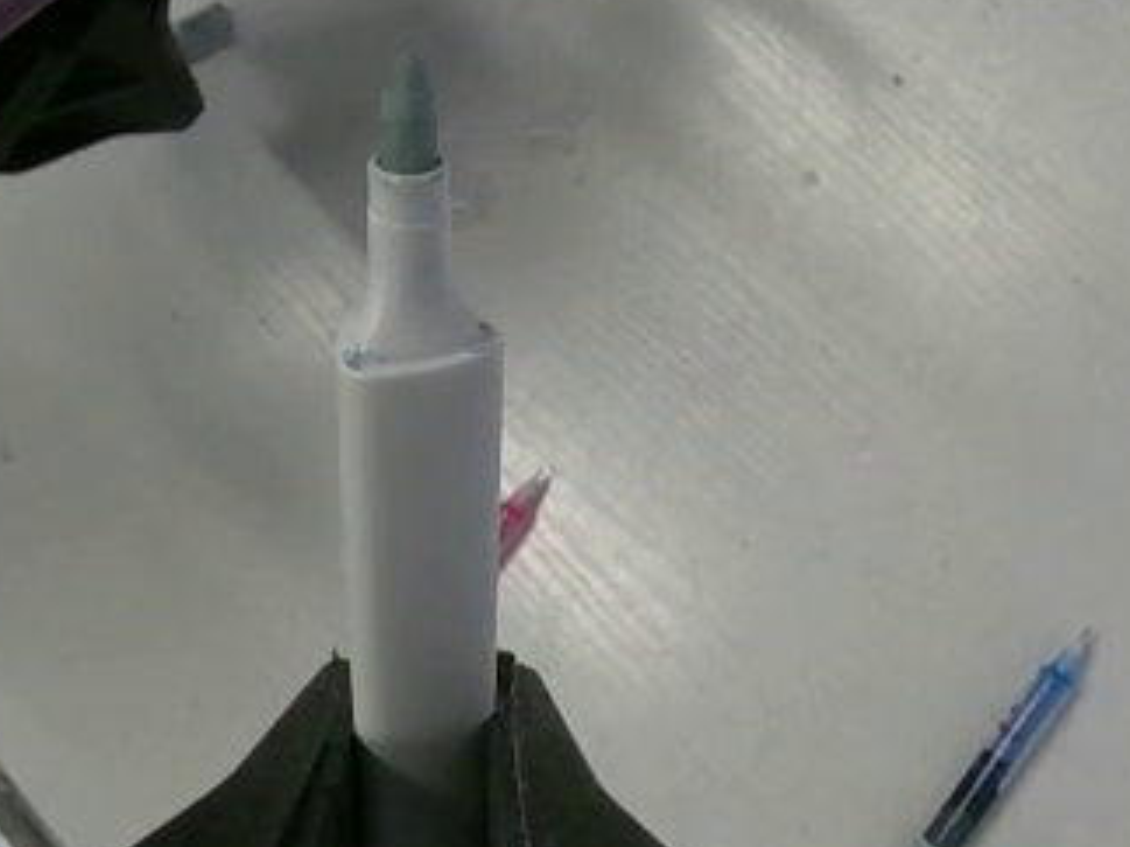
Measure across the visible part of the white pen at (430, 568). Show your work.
Physical size ≈ 1.3 cm
Edges: (344, 568), (495, 568)
Apparent size = 495 − 344 = 151 px
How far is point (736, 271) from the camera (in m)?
0.365
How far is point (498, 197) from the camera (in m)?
0.394
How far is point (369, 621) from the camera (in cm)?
12.0
